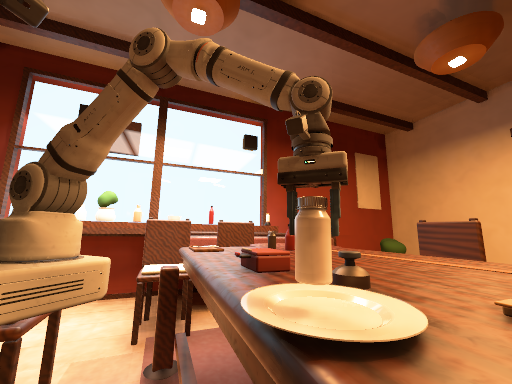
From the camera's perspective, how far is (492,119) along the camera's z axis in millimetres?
3636

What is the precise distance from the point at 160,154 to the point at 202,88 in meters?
1.335

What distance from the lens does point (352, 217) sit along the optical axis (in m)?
4.666

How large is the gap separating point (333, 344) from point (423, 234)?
2186 mm

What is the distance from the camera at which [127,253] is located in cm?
307.9

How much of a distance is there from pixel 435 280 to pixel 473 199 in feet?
14.502

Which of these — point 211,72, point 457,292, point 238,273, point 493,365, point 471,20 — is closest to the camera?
point 493,365

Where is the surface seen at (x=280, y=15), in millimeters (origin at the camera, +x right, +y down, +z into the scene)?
(249, -1793, 2323)

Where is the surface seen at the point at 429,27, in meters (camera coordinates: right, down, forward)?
(1.971, -1.869, 2.598)

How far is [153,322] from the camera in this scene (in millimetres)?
2214

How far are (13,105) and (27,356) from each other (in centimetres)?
293.6

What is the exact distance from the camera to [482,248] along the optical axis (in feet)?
5.277

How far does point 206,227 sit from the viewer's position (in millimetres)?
3085

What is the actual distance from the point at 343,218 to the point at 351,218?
20.8 centimetres

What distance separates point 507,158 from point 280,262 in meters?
4.653

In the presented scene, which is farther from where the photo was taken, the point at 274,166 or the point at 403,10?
the point at 274,166

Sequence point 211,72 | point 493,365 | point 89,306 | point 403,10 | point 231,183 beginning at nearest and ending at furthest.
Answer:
1. point 493,365
2. point 211,72
3. point 403,10
4. point 89,306
5. point 231,183

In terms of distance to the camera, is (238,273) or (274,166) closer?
(238,273)

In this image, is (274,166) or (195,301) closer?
(195,301)

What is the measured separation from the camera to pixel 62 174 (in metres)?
0.514

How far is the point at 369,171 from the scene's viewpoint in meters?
5.022

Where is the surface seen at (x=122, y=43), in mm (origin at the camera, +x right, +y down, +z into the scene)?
(-1652, -1838, 2831)

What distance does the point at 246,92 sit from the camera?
1.445ft
